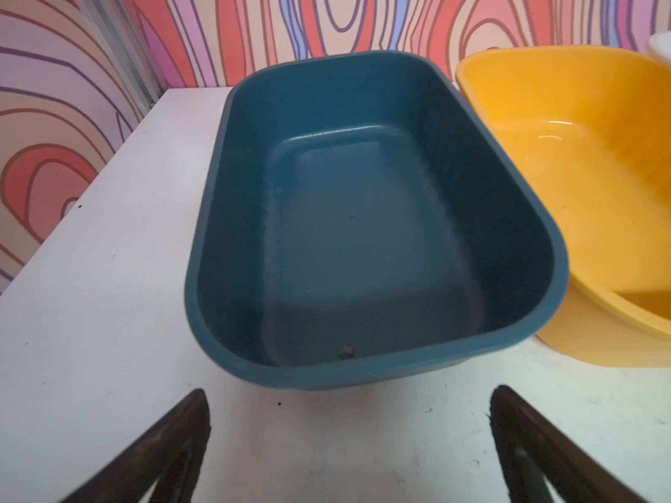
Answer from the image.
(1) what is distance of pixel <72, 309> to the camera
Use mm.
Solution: 197 mm
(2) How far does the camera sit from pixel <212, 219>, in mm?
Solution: 147 mm
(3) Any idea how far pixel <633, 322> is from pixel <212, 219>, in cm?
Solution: 18.6 cm
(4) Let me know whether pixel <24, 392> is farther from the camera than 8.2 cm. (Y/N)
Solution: Y
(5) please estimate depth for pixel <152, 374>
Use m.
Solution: 0.168 m
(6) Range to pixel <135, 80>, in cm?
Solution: 38.7 cm
